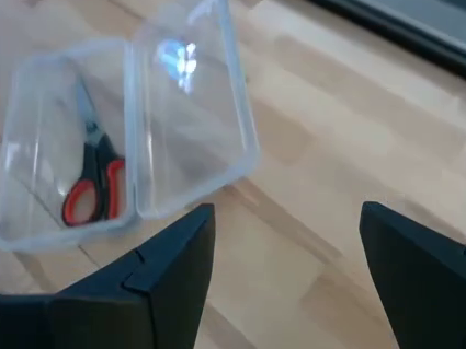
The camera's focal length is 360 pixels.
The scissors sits 289 mm from the gripper's fingertips.
